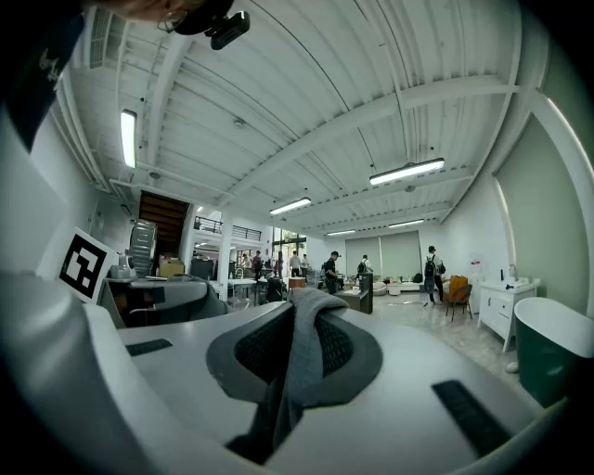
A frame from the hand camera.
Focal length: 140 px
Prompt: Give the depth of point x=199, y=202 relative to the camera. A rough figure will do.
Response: Approximately 3.1 m.

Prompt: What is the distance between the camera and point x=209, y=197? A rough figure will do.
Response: Maybe 3.3 m.

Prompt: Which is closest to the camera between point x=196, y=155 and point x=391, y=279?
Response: Point x=196, y=155 is in front.

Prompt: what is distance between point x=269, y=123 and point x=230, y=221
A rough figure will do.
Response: 2.9 m or so.

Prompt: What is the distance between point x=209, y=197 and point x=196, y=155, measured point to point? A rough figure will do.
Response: The distance is about 1.6 m.

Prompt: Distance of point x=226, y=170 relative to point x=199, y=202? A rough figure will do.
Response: Around 1.4 m.

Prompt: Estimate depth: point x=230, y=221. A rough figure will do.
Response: It's roughly 3.7 m from the lens.

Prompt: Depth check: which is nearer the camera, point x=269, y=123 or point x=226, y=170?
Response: Point x=269, y=123 is nearer the lens.

